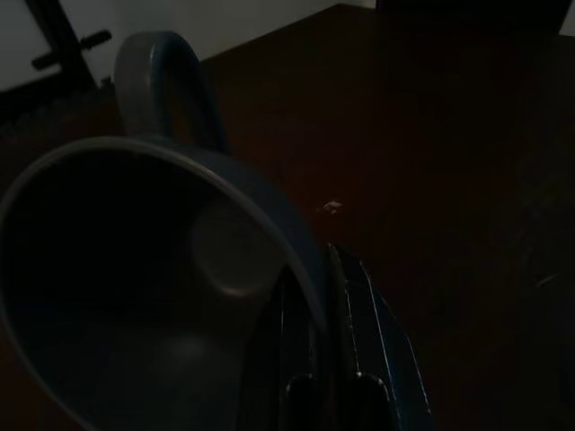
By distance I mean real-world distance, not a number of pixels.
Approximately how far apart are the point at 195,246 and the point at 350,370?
0.303ft

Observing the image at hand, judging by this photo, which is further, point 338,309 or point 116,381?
point 116,381

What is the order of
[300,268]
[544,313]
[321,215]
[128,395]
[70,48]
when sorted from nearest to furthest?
[300,268] → [128,395] → [544,313] → [321,215] → [70,48]

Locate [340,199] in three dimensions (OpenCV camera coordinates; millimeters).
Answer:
(44, -11, 323)

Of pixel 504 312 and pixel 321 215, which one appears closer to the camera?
pixel 504 312

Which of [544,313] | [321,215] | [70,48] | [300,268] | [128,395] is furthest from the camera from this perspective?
[70,48]

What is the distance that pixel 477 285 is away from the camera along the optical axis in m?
0.245

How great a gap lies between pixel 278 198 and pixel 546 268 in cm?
24.5

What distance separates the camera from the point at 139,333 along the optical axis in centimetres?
13.2

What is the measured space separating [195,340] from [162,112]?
3.46 inches

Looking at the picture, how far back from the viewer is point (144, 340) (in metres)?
0.131

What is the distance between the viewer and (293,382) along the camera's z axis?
0.211 ft

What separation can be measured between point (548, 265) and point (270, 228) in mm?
258

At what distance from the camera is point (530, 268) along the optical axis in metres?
0.251

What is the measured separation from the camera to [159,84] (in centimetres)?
8.7

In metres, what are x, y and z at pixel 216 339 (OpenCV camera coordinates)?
(-0.028, 0.048, 0.138)

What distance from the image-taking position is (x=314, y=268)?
0.081 meters

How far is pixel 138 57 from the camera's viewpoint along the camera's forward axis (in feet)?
0.283

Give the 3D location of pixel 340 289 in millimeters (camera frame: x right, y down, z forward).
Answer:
(10, 17, 79)

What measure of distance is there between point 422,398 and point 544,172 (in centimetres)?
34.0

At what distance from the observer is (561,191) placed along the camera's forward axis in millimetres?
307

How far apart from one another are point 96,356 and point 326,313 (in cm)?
8.3
